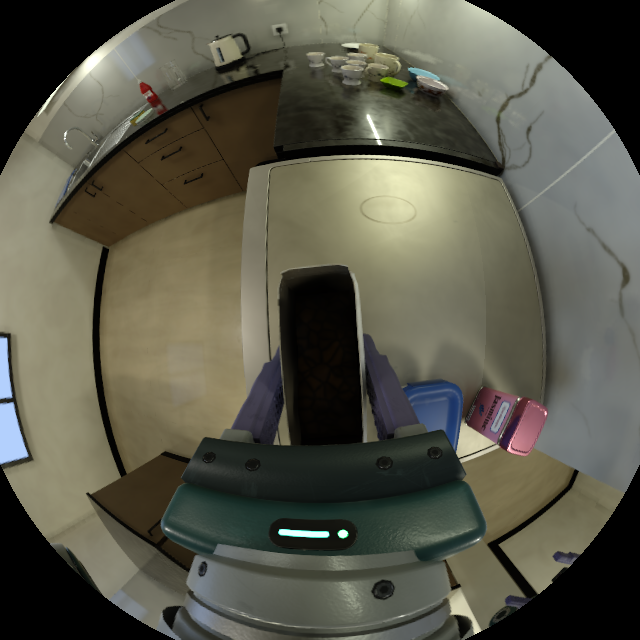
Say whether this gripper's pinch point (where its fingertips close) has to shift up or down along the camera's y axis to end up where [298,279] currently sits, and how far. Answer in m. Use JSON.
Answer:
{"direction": "up", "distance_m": 0.045}

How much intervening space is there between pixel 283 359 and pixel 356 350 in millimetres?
65

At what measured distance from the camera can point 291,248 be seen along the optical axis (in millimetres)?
314

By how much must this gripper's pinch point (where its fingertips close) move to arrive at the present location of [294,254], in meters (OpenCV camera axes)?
(-0.044, -0.121, 0.146)

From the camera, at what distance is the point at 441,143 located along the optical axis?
0.32 meters

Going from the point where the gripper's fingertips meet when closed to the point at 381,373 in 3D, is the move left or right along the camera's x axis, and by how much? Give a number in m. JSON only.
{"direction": "right", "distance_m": 0.028}

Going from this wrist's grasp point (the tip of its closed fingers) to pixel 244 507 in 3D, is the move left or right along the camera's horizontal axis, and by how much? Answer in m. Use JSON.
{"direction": "left", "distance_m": 0.023}

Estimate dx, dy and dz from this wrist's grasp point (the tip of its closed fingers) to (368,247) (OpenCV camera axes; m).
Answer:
(0.070, -0.132, 0.139)

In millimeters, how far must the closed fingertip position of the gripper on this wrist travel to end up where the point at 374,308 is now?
154

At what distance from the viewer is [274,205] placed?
12.74 inches

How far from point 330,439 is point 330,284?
0.370 feet

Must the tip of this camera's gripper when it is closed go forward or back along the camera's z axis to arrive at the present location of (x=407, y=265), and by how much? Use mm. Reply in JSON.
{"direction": "forward", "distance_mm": 133}

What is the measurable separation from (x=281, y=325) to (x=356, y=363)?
64 mm

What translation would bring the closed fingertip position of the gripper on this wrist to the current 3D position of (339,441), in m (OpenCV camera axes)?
(0.009, 0.066, -0.033)

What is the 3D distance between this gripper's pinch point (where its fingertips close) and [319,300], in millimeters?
38

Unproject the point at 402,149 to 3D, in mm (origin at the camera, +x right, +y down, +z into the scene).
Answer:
(179, -369, 329)

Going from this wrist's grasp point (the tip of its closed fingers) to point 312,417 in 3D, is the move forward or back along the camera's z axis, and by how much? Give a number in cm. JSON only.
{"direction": "back", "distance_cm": 2.7}

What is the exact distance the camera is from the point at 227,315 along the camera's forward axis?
1.19 m

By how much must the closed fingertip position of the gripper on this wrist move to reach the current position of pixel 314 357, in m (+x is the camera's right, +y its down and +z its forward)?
(-0.009, 0.008, -0.008)

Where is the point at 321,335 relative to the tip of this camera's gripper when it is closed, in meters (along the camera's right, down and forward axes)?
(-0.004, -0.009, -0.008)
